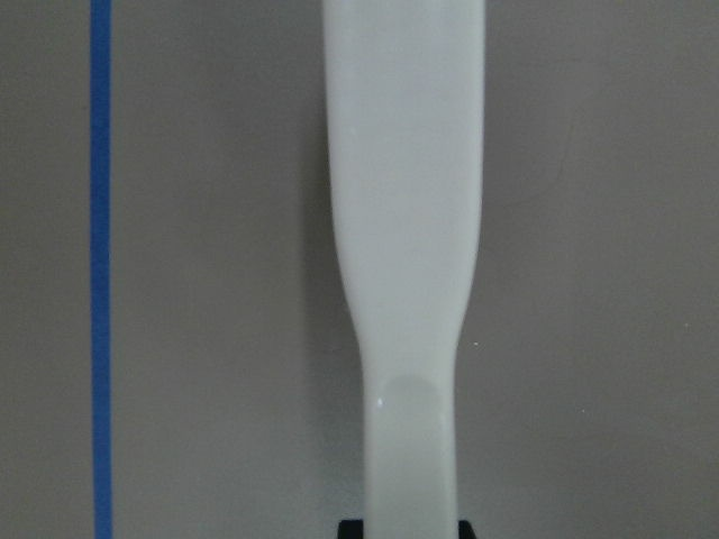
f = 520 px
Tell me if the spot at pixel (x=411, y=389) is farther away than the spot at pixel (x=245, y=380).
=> No
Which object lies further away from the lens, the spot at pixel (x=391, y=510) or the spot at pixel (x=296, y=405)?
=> spot at pixel (x=296, y=405)
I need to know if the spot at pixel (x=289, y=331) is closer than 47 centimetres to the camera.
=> Yes
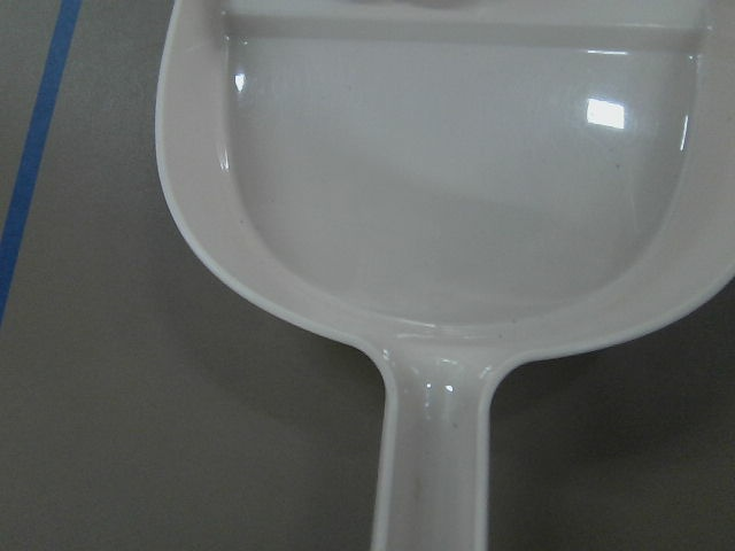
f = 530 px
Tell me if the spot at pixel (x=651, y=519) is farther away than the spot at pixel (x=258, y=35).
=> No
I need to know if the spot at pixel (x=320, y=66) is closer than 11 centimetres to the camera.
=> No
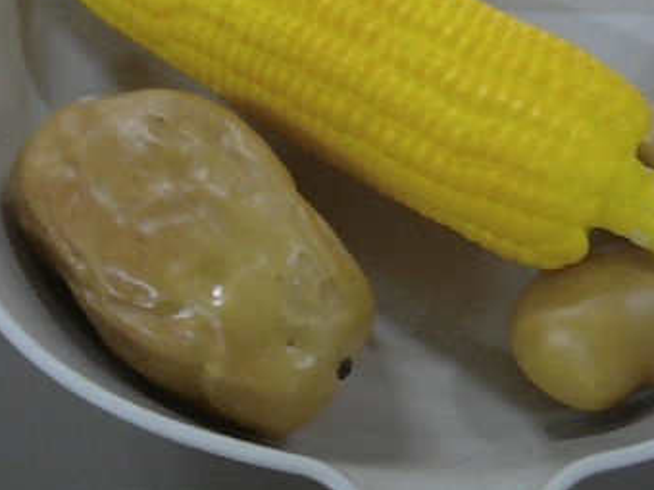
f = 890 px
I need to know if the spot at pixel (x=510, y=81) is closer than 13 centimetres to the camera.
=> No
